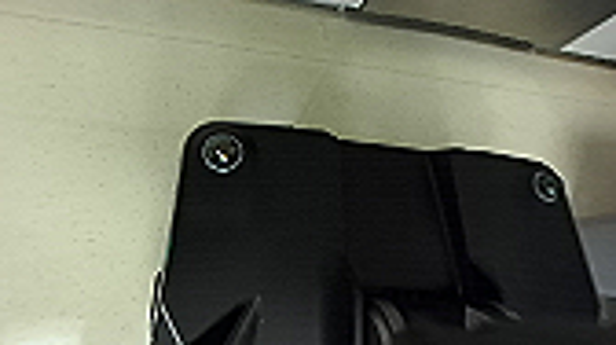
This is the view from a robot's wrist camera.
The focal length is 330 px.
Prompt: Check whether the distance from the camera to point <287, 82> is below 100 centimetres.
(a) No (b) Yes
Response: b

Prompt: is the pale speckled floor seen at <82, 137> closer than 38 centimetres to the camera
(a) Yes (b) No
Response: b

Prompt: distance from camera to point <93, 23>?
(a) 313.6 centimetres (b) 76.4 centimetres (c) 195.8 centimetres (d) 122.3 centimetres
Response: b

